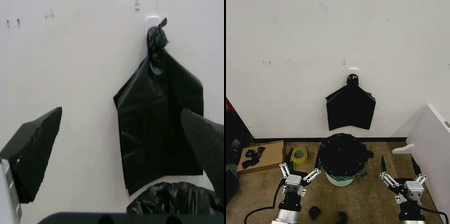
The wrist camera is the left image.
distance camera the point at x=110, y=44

Estimated at 50.9 centimeters.

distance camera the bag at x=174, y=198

Estimated at 43.0 centimeters.

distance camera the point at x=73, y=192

Estimated at 56.1 centimeters.

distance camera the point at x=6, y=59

Estimated at 46.8 centimeters.

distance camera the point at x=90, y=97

Estimated at 52.2 centimeters.

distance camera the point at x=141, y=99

Estimated at 51.4 centimeters.

